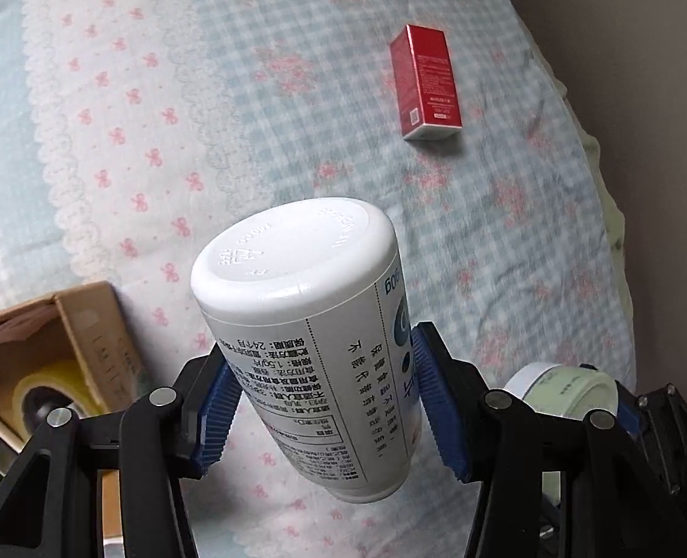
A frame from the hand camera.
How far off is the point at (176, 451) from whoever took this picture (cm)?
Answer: 6.6 cm.
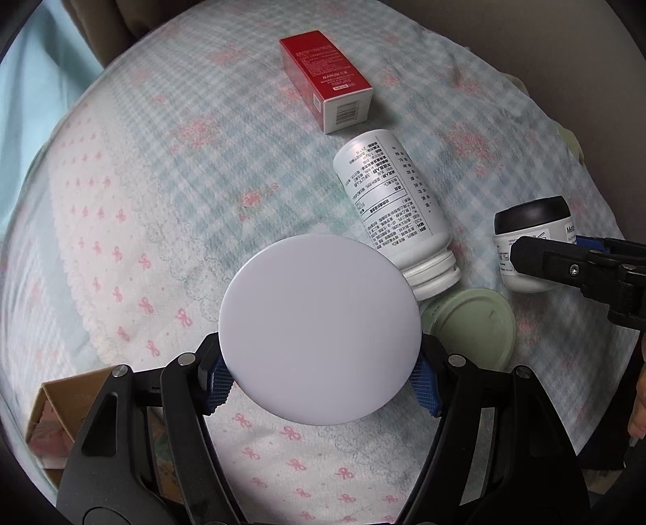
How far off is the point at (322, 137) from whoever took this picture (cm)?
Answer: 19.2 cm.
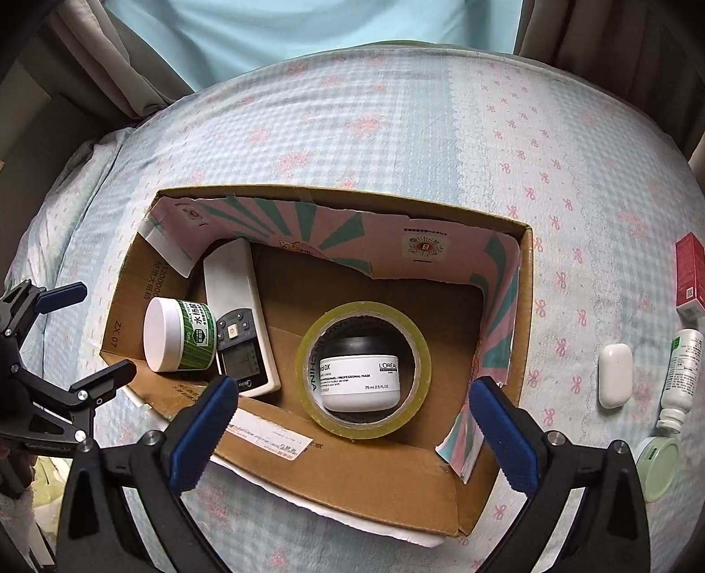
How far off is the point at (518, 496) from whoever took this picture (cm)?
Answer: 15.0 cm.
